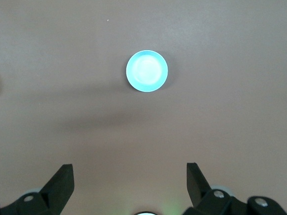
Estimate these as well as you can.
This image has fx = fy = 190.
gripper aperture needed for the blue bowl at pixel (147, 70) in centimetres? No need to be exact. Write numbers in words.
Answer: Twelve centimetres.
